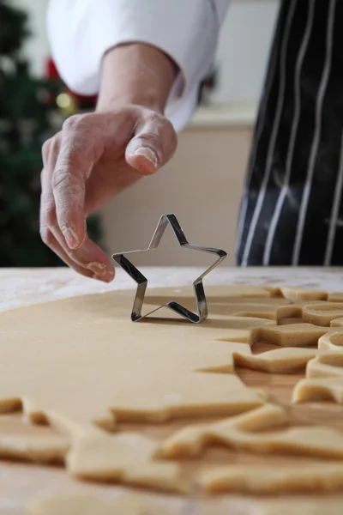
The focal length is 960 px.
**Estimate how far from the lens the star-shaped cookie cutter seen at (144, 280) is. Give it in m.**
0.640

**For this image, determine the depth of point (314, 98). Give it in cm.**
90.8

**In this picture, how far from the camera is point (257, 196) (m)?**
0.934

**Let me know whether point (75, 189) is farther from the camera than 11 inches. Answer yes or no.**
Yes

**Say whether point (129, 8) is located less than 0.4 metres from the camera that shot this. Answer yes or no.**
No

